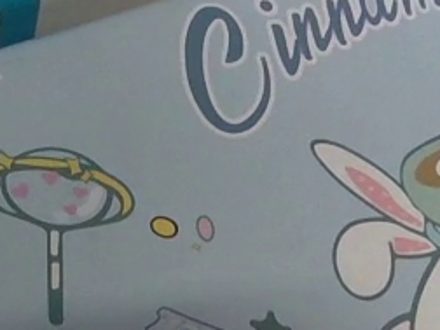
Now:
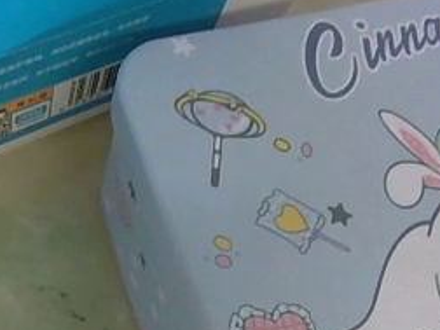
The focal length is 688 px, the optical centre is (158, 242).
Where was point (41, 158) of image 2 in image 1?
out of view
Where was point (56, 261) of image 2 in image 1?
out of view
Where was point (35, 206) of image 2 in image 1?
out of view
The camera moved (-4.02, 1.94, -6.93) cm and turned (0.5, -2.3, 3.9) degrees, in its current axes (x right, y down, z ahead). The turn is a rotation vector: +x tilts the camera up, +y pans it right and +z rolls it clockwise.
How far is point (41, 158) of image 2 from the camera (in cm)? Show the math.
Match in image 1: out of view, so can't triangulate
Depth by eye ≈ 23.6 cm
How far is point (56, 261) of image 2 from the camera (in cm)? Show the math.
Match in image 1: out of view, so can't triangulate
Depth by eye ≈ 22.5 cm
